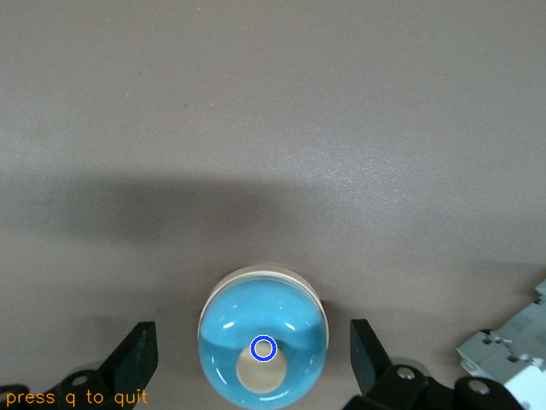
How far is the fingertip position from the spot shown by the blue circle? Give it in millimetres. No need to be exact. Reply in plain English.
The fingertips are 34 mm from the spot shown by the blue circle.
